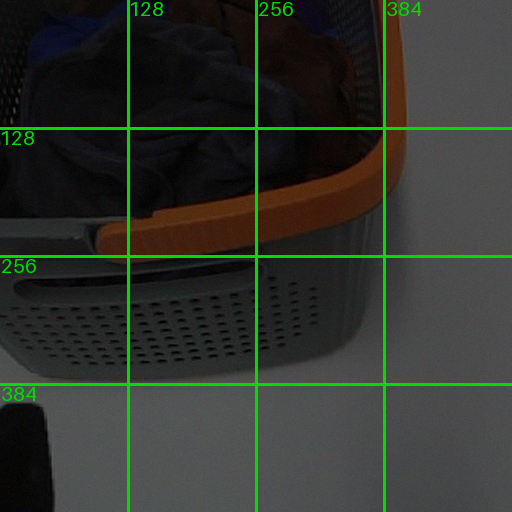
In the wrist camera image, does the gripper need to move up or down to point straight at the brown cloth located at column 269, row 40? Up
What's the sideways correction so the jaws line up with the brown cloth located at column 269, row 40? Left by 1.3 cm
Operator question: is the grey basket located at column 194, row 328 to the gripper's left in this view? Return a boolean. True
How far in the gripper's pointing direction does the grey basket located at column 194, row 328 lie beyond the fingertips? 25.9 cm
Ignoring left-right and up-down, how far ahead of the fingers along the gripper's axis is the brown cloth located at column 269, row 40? 43.5 cm
